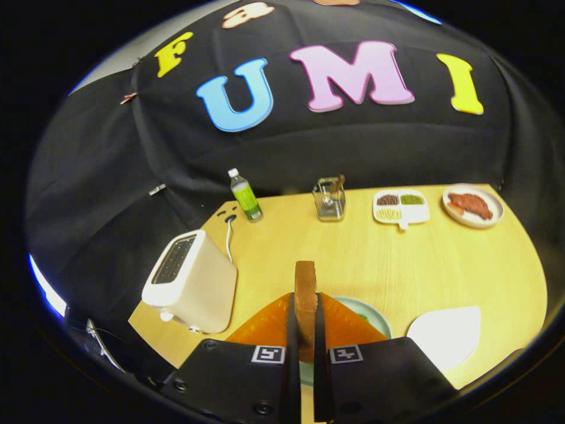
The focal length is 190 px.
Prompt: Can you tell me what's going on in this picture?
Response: A robot gripper is held over a light wooden table with a white toaster, a bottle, a divided dish of food and a plate of reddish food, in front of a black cloth decorated with colourful letters.

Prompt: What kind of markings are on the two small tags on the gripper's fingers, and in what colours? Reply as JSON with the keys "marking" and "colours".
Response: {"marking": "square, blocky marker patterns", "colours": ["black", "white"]}

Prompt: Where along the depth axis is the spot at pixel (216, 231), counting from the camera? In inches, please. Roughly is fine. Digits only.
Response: 29

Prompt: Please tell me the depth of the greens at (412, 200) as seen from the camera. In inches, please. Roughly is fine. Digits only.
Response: 18

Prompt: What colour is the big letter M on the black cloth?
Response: The letter M is a pinkish purple.

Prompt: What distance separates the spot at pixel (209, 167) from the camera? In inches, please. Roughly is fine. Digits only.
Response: 35

